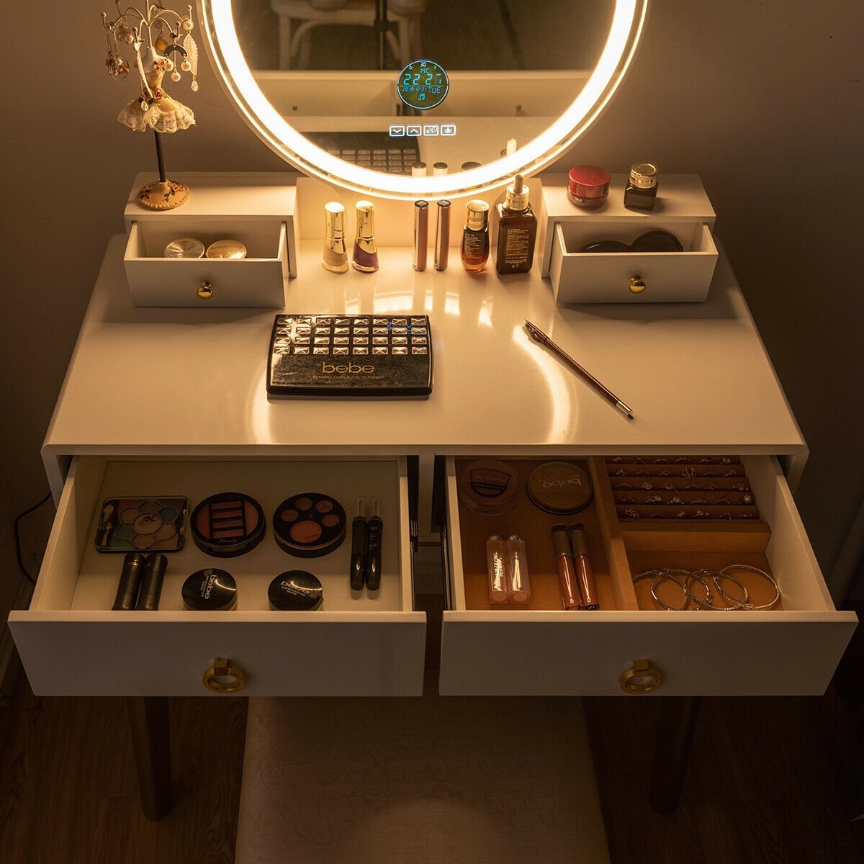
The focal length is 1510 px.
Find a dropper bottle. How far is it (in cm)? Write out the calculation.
Position in the image: (515, 230)
Edges: (513, 272), (518, 173)
Span in pixels = sqrt((518 - 513)**2 + (272 - 173)**2) = 99 px
Physical span ~ 10.7 cm
Depth = focal length * physical span / span in pixels = 1510 * 10.7 / 99 = 163.2 cm
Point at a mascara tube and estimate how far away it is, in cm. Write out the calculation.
Position in the image: (374, 548)
Edges: (372, 590), (376, 498)
Span in pixels = sqrt((376 - 372)**2 + (590 - 498)**2) = 92 px
Physical span ~ 9.2 cm
Depth = focal length * physical span / span in pixels = 1510 * 9.2 / 92 = 151.0 cm
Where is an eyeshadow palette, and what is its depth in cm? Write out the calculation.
Position in the image: (350, 358)
Edges: (268, 358), (431, 356)
Span in pixels = sqrt((431 - 268)**2 + (358 - 356)**2) = 163 px
Physical span ~ 16.6 cm
Depth = focal length * physical span / span in pixels = 1510 * 16.6 / 163 = 153.8 cm
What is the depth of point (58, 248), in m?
1.76
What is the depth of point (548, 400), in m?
1.51
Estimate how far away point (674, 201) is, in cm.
164.1
